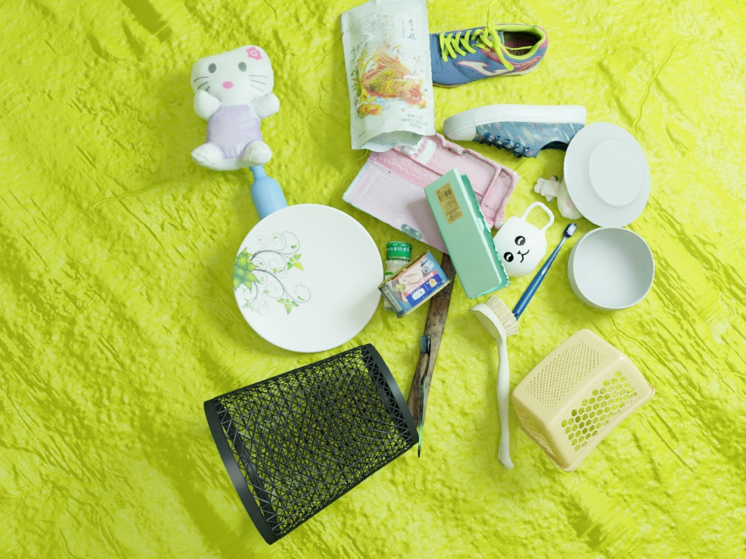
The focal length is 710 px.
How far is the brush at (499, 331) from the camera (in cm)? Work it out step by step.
Edge pixels: (482, 303), (512, 468)
Real size parallel to the image plane ≈ 26.2 cm
Size in the image = √((512 - 482)² + (468 - 303)²) = 168 px
Distance from the camera = focal length · real size / size in the image = 710 · 26.2 / 168 = 110.7 cm
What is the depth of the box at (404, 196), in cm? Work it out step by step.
Edge pixels: (368, 156), (502, 224)
Real size parallel to the image plane ≈ 23.7 cm
Size in the image = √((502 - 368)² + (224 - 156)²) = 150 px
Distance from the camera = focal length · real size / size in the image = 710 · 23.7 / 150 = 112.2 cm
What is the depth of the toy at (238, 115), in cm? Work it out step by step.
Edge pixels: (237, 47), (236, 169)
Real size parallel to the image plane ≈ 18.9 cm
Size in the image = √((237 - 236)² + (169 - 47)²) = 122 px
Distance from the camera = focal length · real size / size in the image = 710 · 18.9 / 122 = 110.0 cm
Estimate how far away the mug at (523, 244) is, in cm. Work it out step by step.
Edge pixels: (498, 256), (554, 218)
Real size parallel to the image plane ≈ 10.4 cm
Size in the image = √((554 - 498)² + (256 - 218)²) = 68 px
Distance from the camera = focal length · real size / size in the image = 710 · 10.4 / 68 = 108.6 cm
